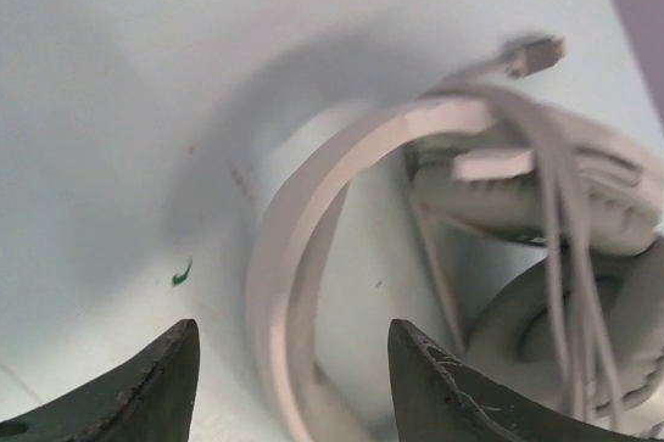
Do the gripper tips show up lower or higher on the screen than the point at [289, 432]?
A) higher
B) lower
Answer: A
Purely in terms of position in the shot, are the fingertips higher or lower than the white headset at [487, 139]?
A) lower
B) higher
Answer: A
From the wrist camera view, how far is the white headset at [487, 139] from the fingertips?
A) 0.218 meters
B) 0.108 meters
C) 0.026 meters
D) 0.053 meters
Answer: B
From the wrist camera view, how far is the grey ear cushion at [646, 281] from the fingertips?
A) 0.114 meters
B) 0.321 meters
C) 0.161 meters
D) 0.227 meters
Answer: C
